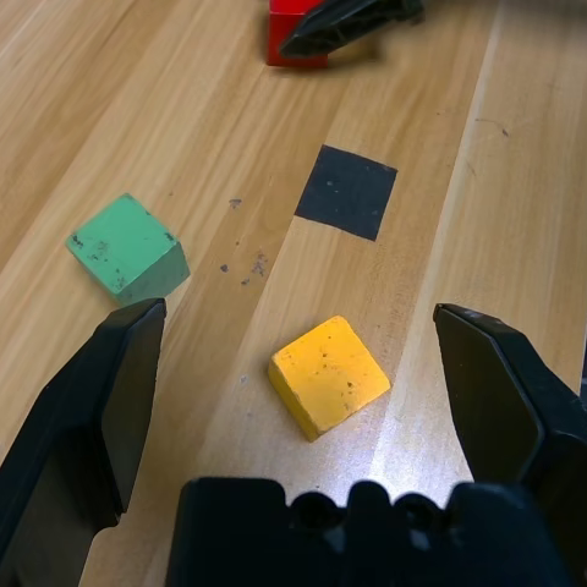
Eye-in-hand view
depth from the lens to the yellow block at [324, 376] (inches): 8
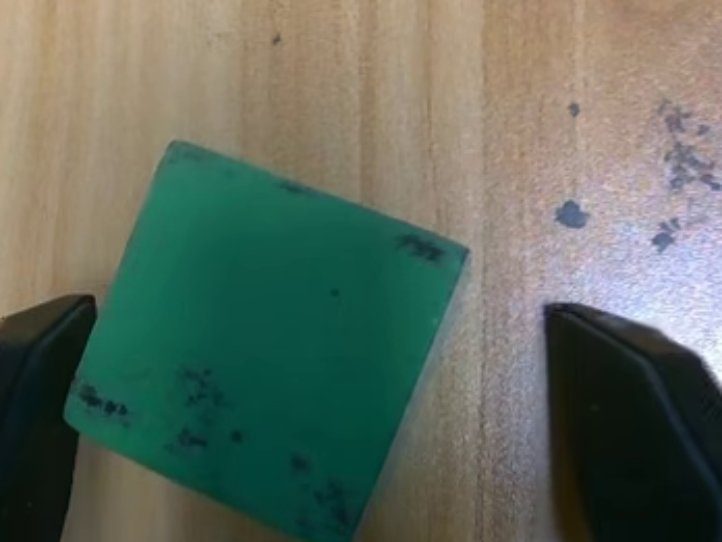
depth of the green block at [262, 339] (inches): 4
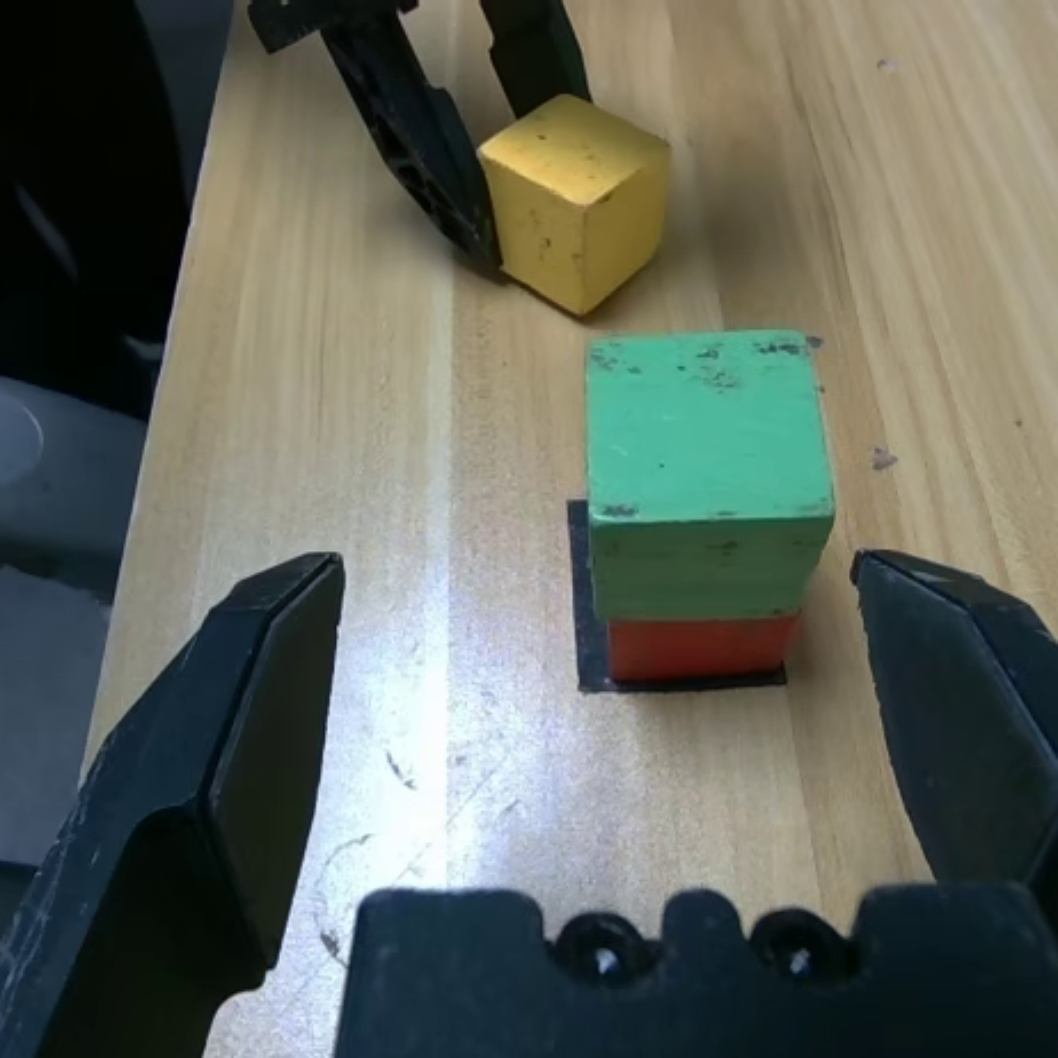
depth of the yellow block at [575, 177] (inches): 10
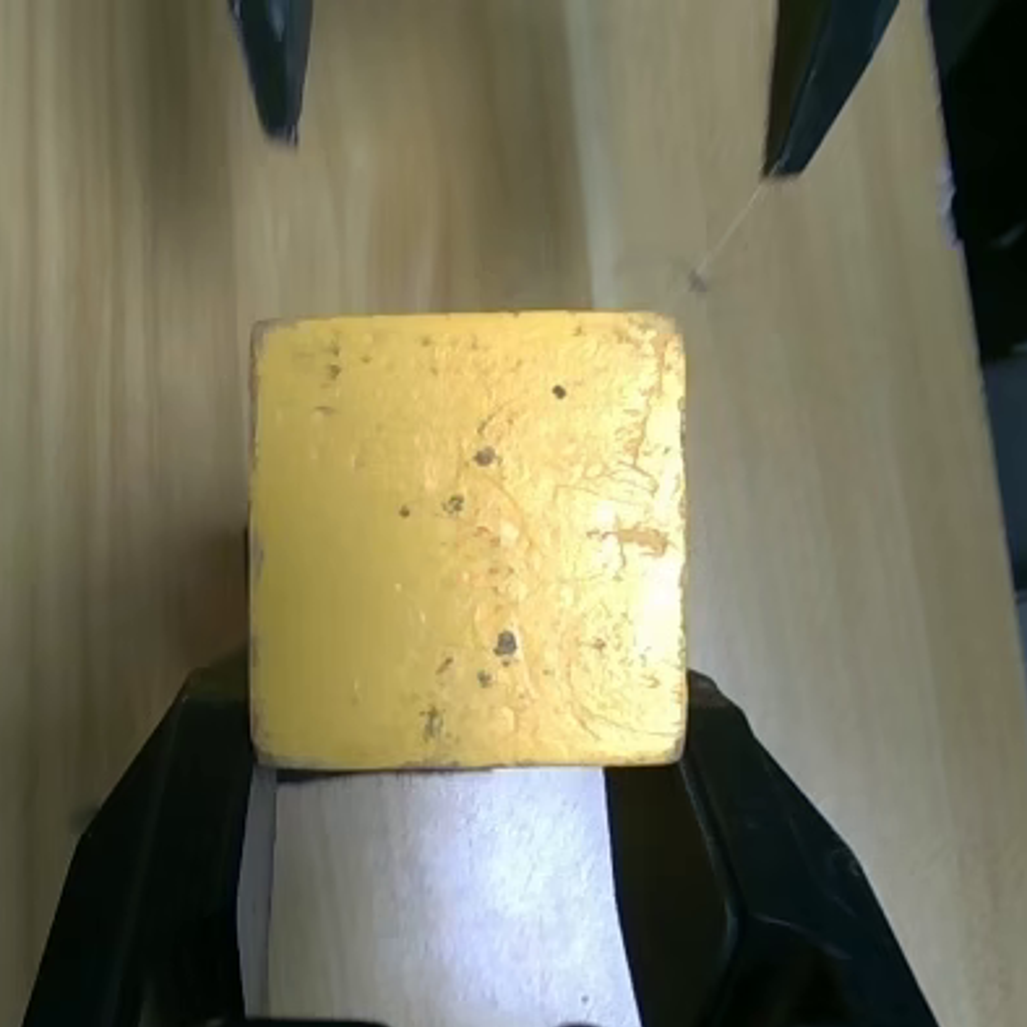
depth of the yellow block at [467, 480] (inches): 3
